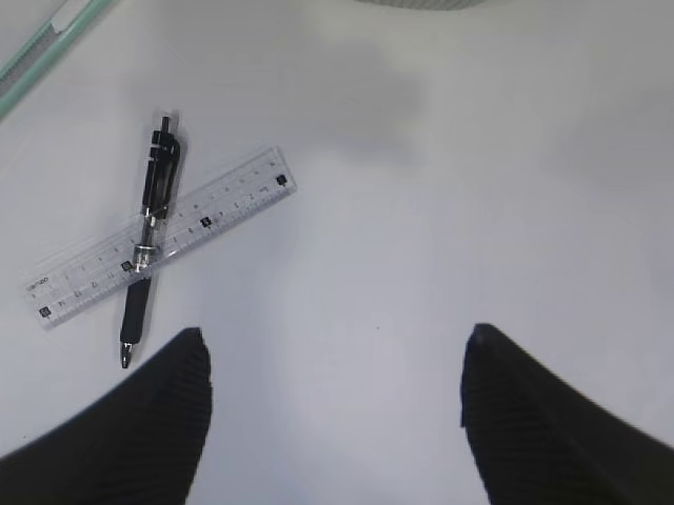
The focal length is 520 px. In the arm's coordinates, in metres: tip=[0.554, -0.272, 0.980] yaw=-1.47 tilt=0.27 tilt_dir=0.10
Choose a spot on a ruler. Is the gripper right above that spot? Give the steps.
Ruler: pixel (164, 237)
Where the gripper would land: (328, 227)
Offset right in the picture: about -0.095 m
Offset up in the picture: about -0.004 m
Picture right, in the arm's axes = (cos(yaw), sin(yaw)) = (cos(-1.47), sin(-1.47)) = (0.101, -0.995)
Picture up, in the arm's axes = (-sin(yaw), cos(yaw)) = (0.995, 0.101)
Move = offset right * picture right + offset up * picture up = -0.095 * (0.101, -0.995) + (-0.004) * (0.995, 0.101) = (-0.014, 0.094) m
Goal = tip + move = (0.554, -0.272) + (-0.014, 0.094) = (0.540, -0.178) m
Distance to move = sqrt((-0.014)^2 + 0.094^2) = 0.095 m
Lined up (within 0.02 m)? 0.095 >= 0.02, so no
